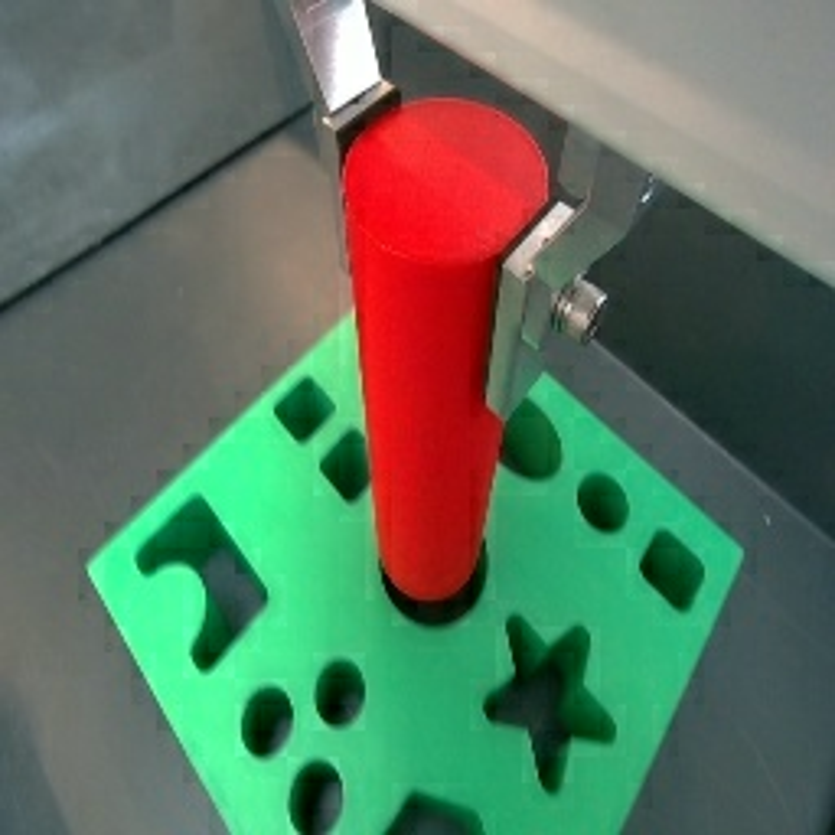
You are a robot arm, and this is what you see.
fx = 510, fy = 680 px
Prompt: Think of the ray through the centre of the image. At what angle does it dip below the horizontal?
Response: Approx. 55°.

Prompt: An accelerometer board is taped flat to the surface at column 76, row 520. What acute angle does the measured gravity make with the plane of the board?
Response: Approx. 90°.

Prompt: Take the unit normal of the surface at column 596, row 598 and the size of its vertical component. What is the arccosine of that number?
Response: Approx. 1°.

